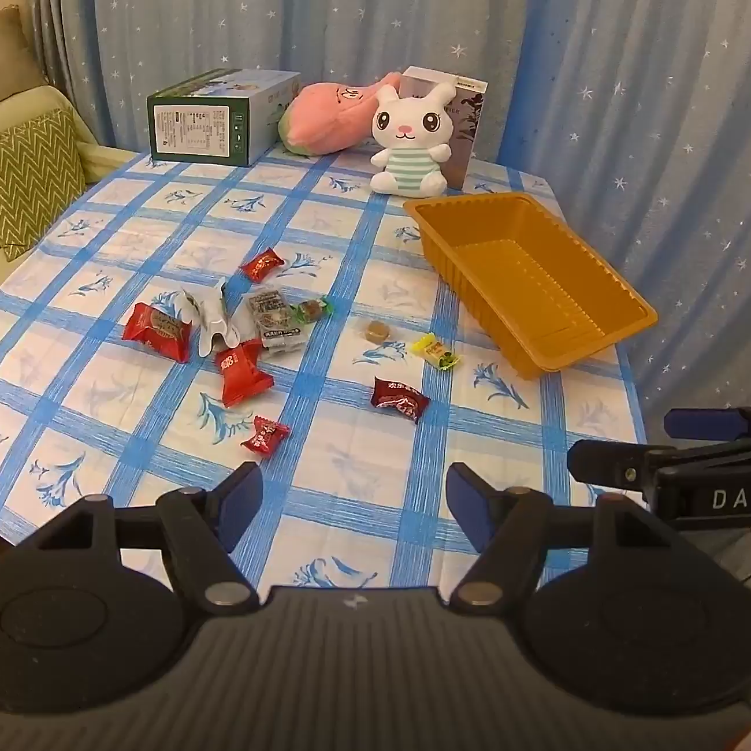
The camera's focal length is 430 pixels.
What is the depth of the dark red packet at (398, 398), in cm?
39.2
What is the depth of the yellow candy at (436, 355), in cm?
43.0
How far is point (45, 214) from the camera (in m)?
1.015
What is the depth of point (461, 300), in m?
0.483
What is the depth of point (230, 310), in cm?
44.6
